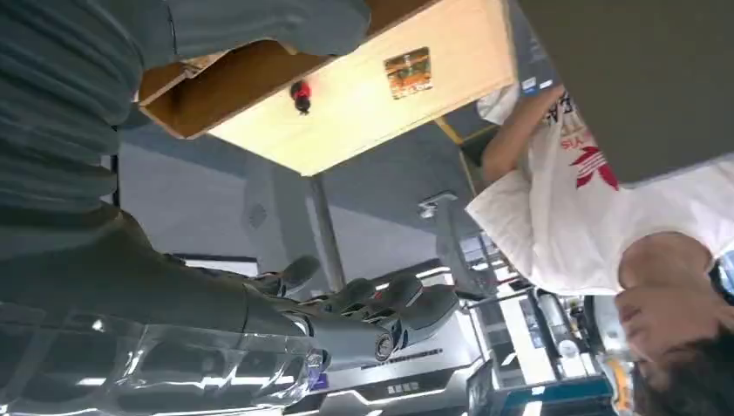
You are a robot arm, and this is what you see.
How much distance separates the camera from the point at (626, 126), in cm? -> approximately 23.8 centimetres
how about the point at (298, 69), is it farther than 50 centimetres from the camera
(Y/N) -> N
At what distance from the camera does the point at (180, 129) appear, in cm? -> approximately 23.6 centimetres
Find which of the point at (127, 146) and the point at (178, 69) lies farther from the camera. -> the point at (127, 146)
